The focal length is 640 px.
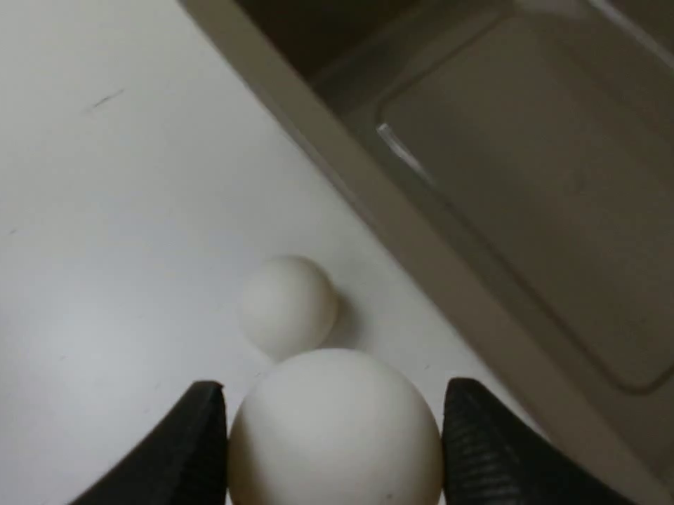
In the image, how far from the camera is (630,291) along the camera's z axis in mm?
284

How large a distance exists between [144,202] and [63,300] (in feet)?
0.186

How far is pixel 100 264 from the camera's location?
280 mm

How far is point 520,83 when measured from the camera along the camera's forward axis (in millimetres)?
319

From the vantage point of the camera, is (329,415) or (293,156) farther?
(293,156)

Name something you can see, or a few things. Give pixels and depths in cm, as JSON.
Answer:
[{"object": "white table tennis ball", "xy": [335, 414], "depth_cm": 10.5}]

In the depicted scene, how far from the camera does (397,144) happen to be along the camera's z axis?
30.5 cm

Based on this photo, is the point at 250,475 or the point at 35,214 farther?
the point at 35,214

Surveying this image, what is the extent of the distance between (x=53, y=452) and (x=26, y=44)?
0.204 metres

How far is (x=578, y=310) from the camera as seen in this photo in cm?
28.0

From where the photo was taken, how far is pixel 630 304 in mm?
282

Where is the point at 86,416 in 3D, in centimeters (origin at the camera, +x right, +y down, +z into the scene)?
(-10.2, 6.7, 25.5)

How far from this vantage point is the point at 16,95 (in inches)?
12.22

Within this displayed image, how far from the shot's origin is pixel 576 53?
32.6 cm

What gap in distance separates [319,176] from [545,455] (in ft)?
0.739

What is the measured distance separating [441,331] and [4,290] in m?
0.191

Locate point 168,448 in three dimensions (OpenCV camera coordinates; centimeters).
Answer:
(-2.4, 2.8, 8.9)

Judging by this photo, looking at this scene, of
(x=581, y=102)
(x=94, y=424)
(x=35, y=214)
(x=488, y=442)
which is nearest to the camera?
(x=488, y=442)
